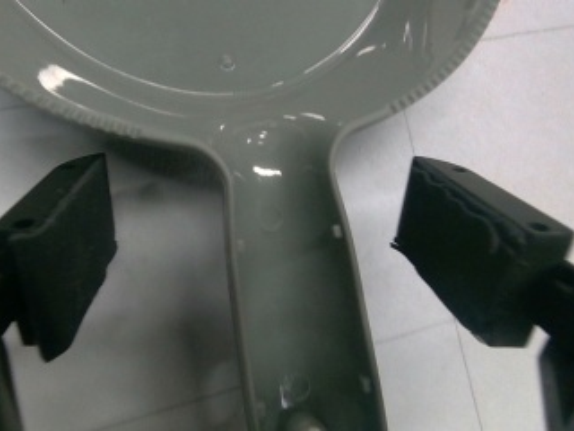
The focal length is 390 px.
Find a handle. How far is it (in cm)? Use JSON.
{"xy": [305, 345], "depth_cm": 8.8}
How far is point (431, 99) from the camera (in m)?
0.13
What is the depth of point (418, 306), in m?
0.13
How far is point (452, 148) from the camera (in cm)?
13.3
